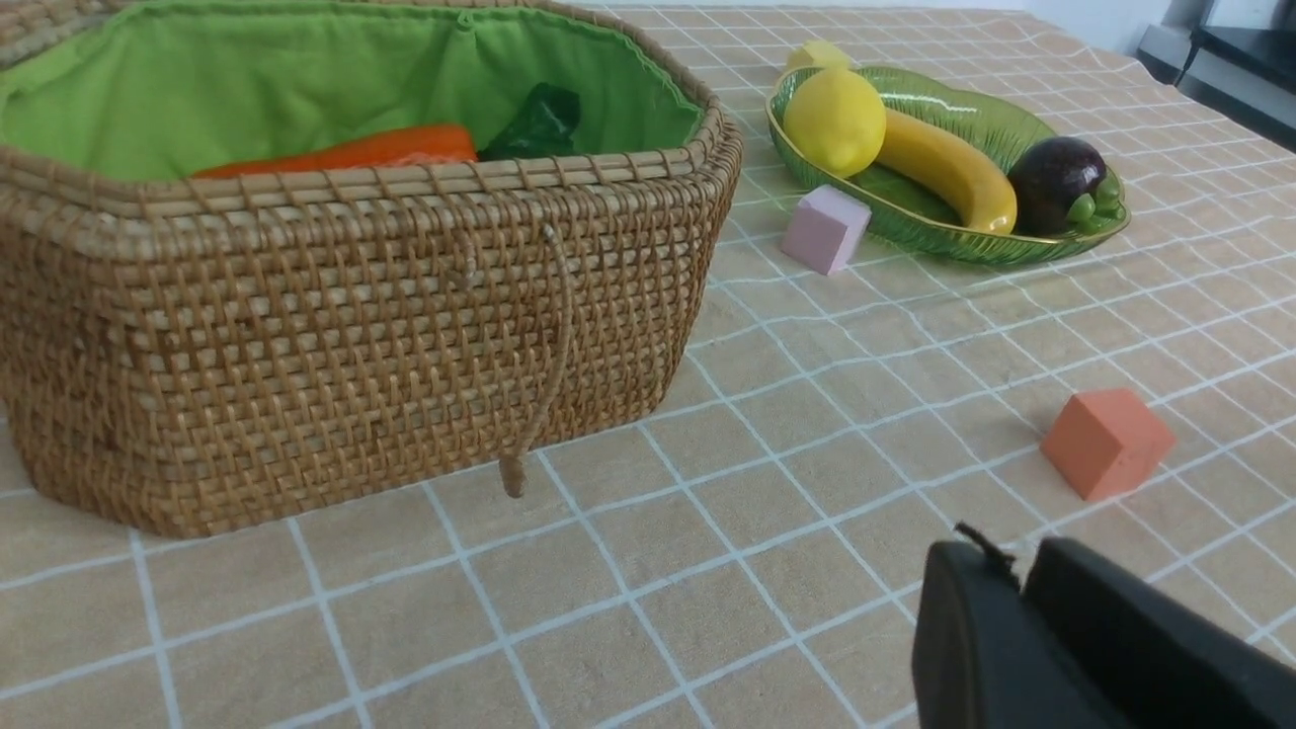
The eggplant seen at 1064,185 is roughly 65 millimetres across.
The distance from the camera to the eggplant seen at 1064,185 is 588 millimetres.
